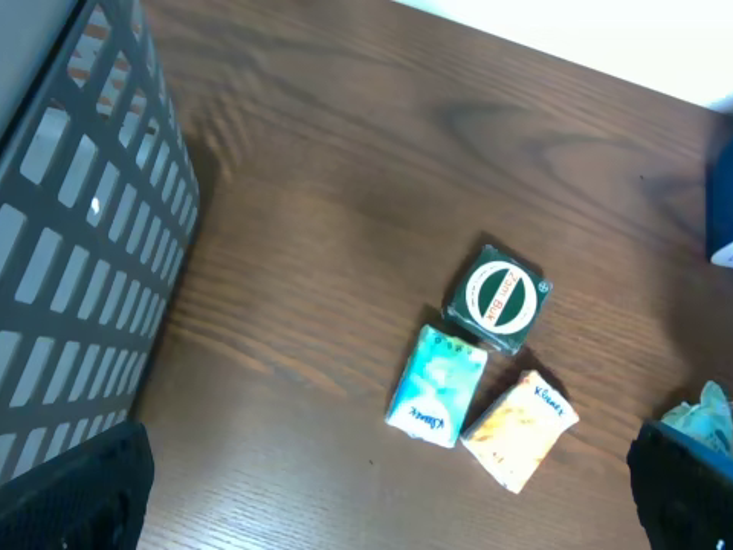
Input: Which direction, right or left, would a robot push the yellow snack bag located at (513, 434) to get it to the grey basket located at (49, 190)?
Output: left
Input: The grey basket located at (49, 190) is the destination. Which way should the mint packet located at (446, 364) be pushed: left or right?
Output: left
Input: From what you can see on screen, is the grey basket located at (49, 190) up or down from the yellow snack bag located at (513, 434)?
Output: up
Input: Does the yellow snack bag located at (513, 434) have a width smaller than 2 centimeters? (Y/N)
Output: N
Input: Starting from the mint packet, which way in the image do you go to reach the grey basket located at (49, 190): up or down?
Output: up
